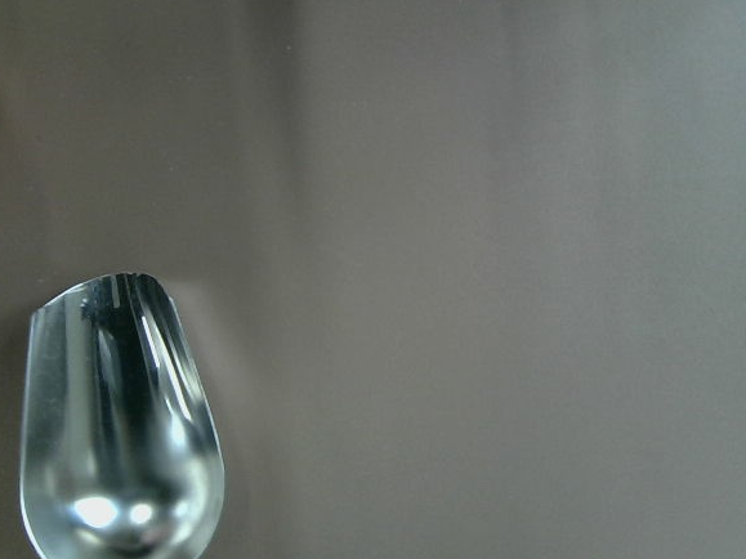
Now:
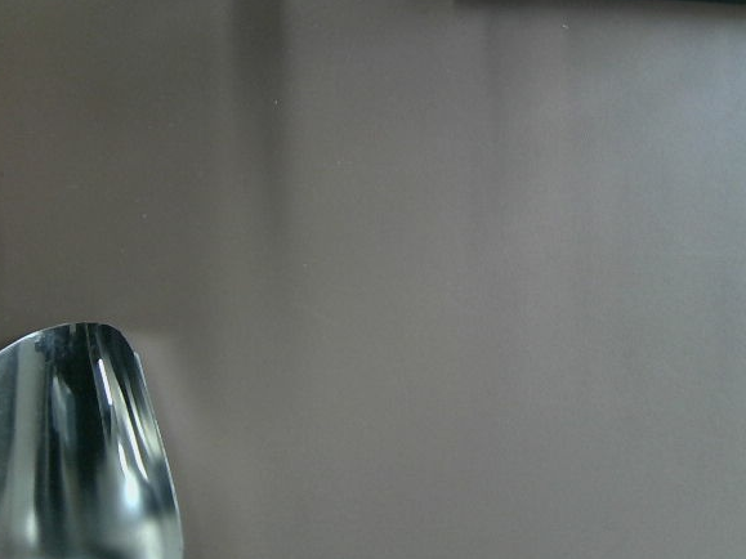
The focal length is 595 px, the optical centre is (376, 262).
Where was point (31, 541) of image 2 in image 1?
[90, 474]
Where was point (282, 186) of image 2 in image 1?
[300, 131]
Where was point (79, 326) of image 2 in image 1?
[119, 277]
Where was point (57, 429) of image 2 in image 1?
[105, 373]
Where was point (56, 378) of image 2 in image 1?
[100, 325]
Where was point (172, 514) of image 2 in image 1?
[214, 450]
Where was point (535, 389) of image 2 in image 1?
[563, 321]
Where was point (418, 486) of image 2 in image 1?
[449, 418]
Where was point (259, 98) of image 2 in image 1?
[271, 44]
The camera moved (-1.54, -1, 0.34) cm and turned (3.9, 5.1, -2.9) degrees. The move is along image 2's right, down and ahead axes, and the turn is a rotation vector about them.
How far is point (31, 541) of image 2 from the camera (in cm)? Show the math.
Match in image 1: (90, 474)
Lens distortion: small
Corrected for the turn = (90, 474) rotated by (-3.9, -5.1, 2.9) degrees = (0, 516)
Shift in x = 0 - 31 = -31 px
Pixels from centre = 0 - 376 = -376 px
Depth = (focal length · move right - pixels from centre · move ahead) / shift = (595 · (-1.54) - (-376) · 0.34) / (-31) = (-916.3 - (-127.84)) / (-31) = -788.46 / (-31) = 25.4 cm
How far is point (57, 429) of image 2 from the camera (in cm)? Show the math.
Match in image 1: (105, 373)
Lens distortion: small
Corrected for the turn = (105, 373) rotated by (-3.9, -5.1, 2.9) degrees = (27, 406)
Shift in x = 27 - 57 = -30 px
Pixels from centre = 27 - 376 = -349 px
Depth = (focal length · move right - pixels from centre · move ahead) / shift = (595 · (-1.54) - (-349) · 0.34) / (-30) = (-916.3 - (-118.66)) / (-30) = -797.64 / (-30) = 26.6 cm
